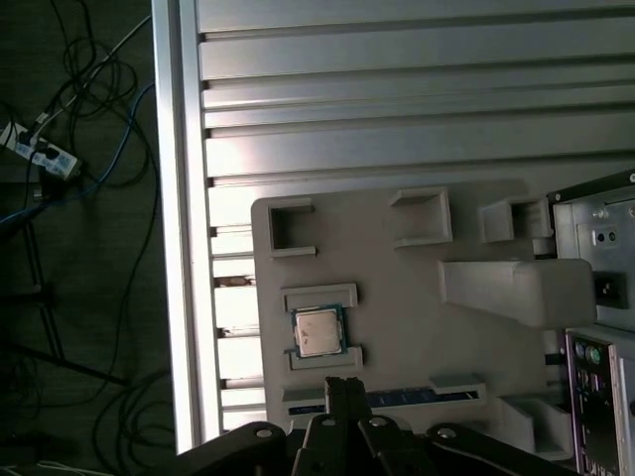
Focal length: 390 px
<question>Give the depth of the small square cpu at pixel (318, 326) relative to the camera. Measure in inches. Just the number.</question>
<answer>11</answer>
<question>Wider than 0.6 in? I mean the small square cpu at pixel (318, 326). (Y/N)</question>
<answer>Y</answer>
